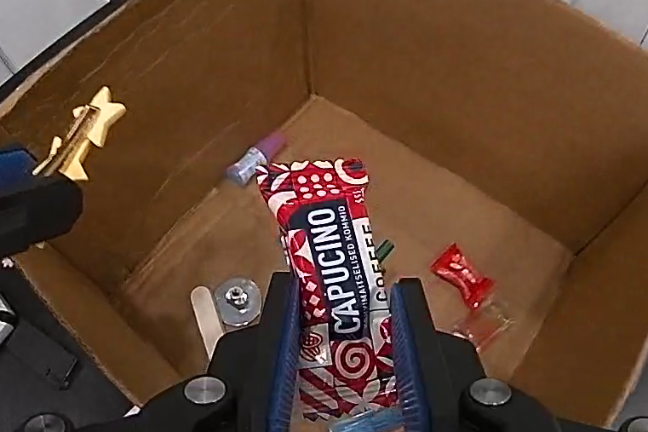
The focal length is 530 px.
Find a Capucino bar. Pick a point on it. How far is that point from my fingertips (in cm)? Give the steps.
Where the fingertips would meet: at (344, 301), depth ~ 12.9 cm
Capucino bar: at (339, 284), depth ~ 11.9 cm
Forward = object depth - fingertip depth = 11.9 - 12.9 = -1.0 cm
Right of the fingertips ~ -0.1 cm
Down from the fingertips ~ -0.7 cm
Total distance = sqrt(forward**2 + right**2 + down**2) = sqrt((-1.0)**2 + (-0.1)**2 + (-0.7)**2) = 1.2 cm
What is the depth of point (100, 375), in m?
0.354
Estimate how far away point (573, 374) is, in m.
0.220
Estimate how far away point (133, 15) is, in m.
0.262
